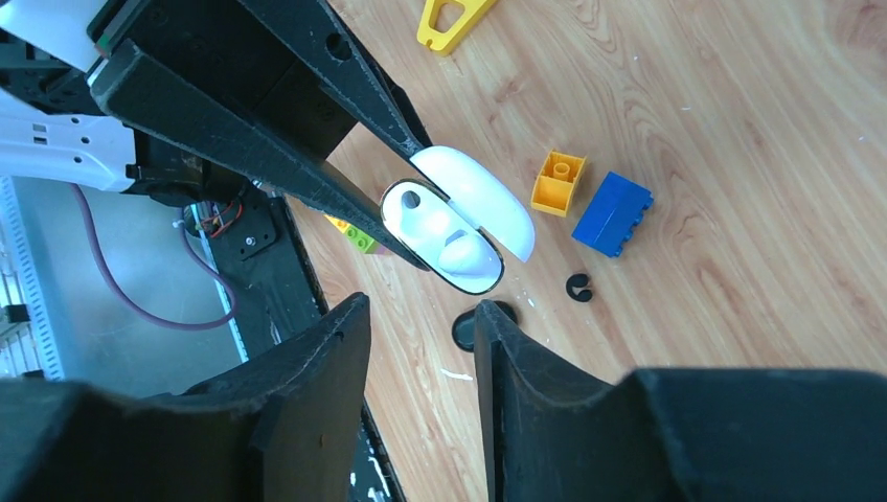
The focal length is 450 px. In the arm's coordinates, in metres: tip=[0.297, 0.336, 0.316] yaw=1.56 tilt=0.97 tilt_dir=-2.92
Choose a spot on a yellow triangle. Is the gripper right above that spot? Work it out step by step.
Yellow triangle: at (441, 42)
Spot straight below the gripper: (535, 283)
Gap right in the picture ≈ -0.088 m
Gap up in the picture ≈ 0.246 m
Picture right, in the arm's axes = (cos(yaw), sin(yaw)) = (cos(1.56), sin(1.56)) = (0.011, 1.000)
Picture up, in the arm's axes = (-sin(yaw), cos(yaw)) = (-1.000, 0.011)
Move = gap right × picture right + gap up × picture up = -0.088 × (0.011, 1.000) + 0.246 × (-1.000, 0.011) = (-0.247, -0.085) m
Target = tip + move = (0.297, 0.336) + (-0.247, -0.085) = (0.050, 0.251) m
Length of the move = √((-0.247)² + (-0.085)²) = 0.261 m
Lined up (within 0.02 m)? 0.261 ≥ 0.02, so no
